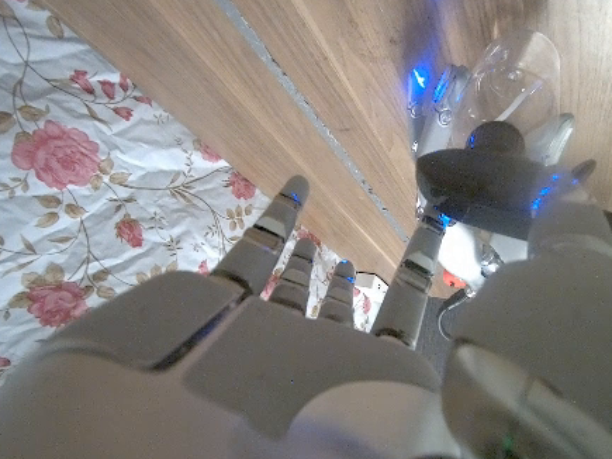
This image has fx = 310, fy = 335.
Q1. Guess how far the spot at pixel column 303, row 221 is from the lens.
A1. 30.1 in or so.

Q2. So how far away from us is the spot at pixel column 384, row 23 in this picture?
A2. Depth: 11.3 in.

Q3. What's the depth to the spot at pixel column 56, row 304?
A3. I'd say 18.6 in.

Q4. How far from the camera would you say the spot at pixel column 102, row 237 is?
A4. Approximately 20.1 in.

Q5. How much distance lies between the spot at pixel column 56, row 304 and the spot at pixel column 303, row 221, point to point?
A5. Close to 17.3 in.

